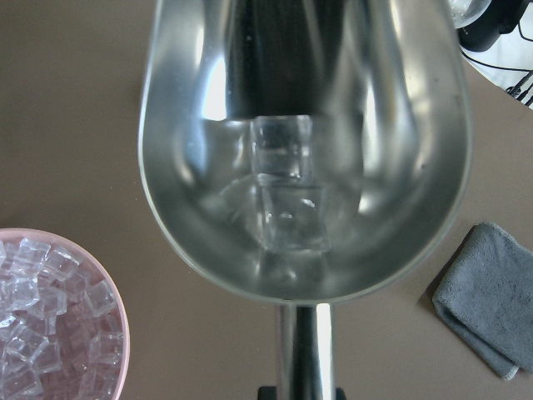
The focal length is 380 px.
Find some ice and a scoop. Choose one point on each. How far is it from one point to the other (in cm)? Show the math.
Ice: pixel (293, 208), depth ≈ 11.7 cm
Scoop: pixel (306, 141), depth ≈ 12.6 cm
Offset in the image plane ≈ 2.2 cm
Depth offset = 12.6 - 11.7 = 0.9 cm
Total distance = √(offset in the image plane² + depth offset²) = √(2.2² + 0.9²) = 2.4 cm
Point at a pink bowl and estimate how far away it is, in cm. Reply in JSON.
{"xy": [10, 235], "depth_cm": 31.3}
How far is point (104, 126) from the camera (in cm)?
46.1
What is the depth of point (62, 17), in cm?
51.7
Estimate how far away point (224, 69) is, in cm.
13.6
